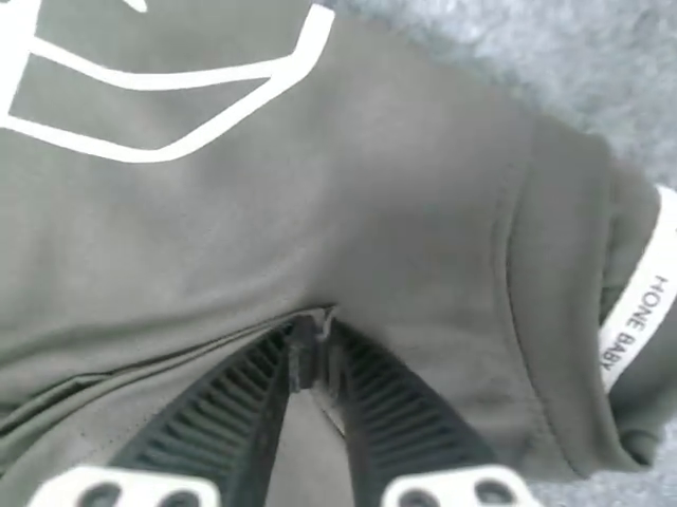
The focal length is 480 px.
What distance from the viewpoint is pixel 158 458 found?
82 millimetres

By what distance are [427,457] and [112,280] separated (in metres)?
0.09

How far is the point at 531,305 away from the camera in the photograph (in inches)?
4.33

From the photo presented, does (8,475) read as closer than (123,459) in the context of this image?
No

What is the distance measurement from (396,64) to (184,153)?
2.03 inches

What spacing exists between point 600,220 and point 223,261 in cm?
8.8

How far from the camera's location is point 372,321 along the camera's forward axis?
0.12 meters

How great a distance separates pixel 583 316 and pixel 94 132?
11.8cm

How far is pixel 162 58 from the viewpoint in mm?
102

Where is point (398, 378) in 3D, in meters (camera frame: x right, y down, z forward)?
(0.011, 0.028, 0.105)

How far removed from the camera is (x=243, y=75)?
0.10 m

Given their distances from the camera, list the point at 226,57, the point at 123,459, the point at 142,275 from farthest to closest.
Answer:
the point at 142,275 > the point at 226,57 > the point at 123,459

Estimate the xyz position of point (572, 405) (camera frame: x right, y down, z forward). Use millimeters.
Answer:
(54, 36, 115)

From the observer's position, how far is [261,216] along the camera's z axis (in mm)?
116

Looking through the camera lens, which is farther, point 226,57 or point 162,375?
point 162,375

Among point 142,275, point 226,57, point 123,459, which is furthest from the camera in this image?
point 142,275

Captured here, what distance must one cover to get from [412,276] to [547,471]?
0.06m

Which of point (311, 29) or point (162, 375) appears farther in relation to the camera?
point (162, 375)

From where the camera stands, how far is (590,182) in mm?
103

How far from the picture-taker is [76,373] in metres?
0.13

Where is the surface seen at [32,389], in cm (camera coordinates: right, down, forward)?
(-8.9, 3.8, 13.4)

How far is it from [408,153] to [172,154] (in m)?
0.05

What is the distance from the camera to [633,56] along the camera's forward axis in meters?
0.11
